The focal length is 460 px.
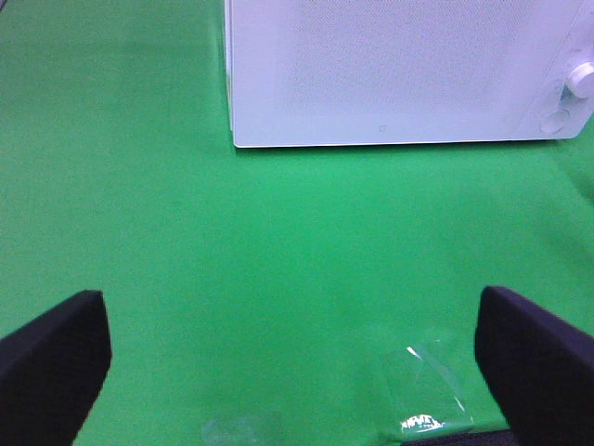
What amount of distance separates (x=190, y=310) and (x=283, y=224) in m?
0.130

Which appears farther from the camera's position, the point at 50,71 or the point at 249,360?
the point at 50,71

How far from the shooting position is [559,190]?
1.761ft

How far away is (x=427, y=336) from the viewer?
15.84 inches

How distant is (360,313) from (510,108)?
313 mm

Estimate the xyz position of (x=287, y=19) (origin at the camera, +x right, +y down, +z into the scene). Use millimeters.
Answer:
(-7, -168, 423)

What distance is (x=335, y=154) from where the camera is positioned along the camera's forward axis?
0.554m

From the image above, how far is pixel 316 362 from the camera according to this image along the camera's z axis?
0.380 m

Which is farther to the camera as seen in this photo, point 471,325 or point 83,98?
point 83,98

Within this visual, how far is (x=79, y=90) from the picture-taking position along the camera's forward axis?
0.607 metres

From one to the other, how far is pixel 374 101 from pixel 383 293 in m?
0.212

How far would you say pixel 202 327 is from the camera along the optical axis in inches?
15.57

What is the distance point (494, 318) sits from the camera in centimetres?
11.2

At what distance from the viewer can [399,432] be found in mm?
349

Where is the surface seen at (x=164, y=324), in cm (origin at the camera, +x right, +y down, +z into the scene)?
(-11.2, 10.5, 39.5)

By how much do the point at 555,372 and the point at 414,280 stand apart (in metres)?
0.359

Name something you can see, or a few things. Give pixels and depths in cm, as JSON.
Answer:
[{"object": "microwave", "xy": [390, 75], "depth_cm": 48.6}]
